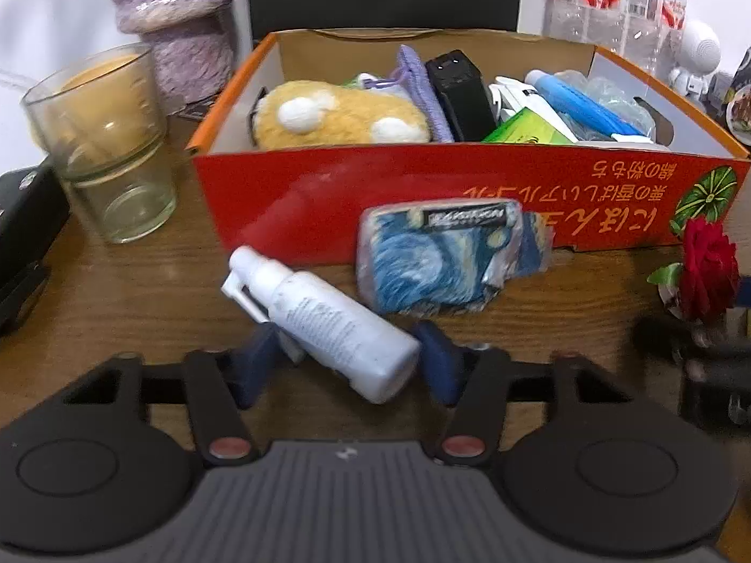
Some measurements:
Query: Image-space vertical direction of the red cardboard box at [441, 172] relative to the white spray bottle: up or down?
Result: up
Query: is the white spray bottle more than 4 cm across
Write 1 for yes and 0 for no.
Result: 0
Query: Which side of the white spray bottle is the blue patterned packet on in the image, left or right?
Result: right
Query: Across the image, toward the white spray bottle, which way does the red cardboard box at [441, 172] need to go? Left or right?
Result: left
